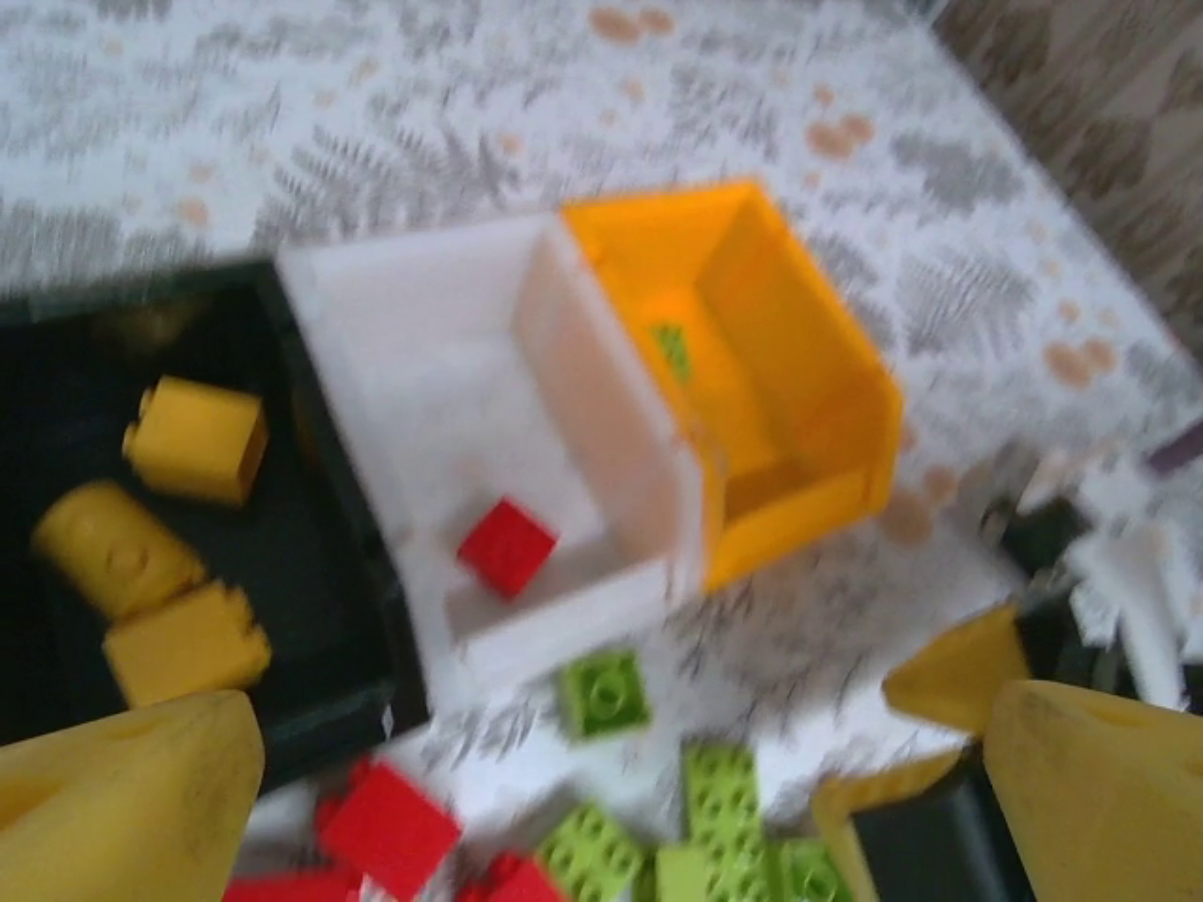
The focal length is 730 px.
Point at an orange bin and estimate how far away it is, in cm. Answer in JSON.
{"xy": [828, 414], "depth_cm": 37.3}
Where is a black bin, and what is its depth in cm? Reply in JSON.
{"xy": [348, 547], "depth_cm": 25.3}
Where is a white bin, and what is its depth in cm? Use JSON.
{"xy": [602, 378], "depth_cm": 30.9}
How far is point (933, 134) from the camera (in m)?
0.604
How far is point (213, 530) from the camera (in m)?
0.295
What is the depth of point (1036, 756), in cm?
8.4
